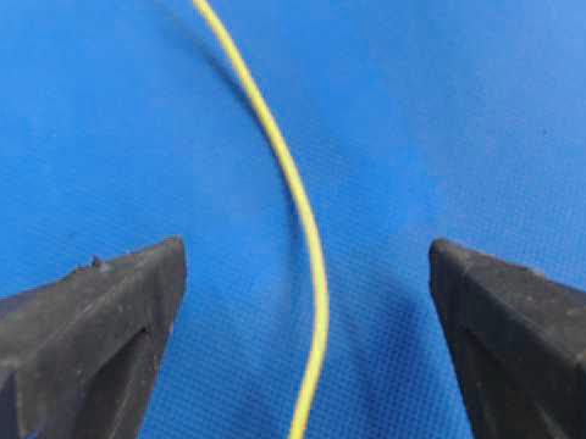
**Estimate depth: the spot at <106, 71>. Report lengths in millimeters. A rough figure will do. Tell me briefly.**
About 188 mm from the camera.

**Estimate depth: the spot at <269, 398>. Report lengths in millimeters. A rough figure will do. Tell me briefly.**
About 157 mm from the camera.

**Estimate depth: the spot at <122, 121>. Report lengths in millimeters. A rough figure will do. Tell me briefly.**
About 183 mm from the camera.

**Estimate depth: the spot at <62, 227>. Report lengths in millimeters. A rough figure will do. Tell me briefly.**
About 170 mm from the camera.

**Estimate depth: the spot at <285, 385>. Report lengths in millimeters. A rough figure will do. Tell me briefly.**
About 158 mm from the camera.

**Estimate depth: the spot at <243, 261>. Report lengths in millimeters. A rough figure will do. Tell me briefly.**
About 169 mm from the camera.

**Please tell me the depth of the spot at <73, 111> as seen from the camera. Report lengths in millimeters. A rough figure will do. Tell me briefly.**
Maybe 183 mm.

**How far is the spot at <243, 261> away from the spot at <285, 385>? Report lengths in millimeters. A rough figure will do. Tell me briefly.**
About 29 mm, straight-line.

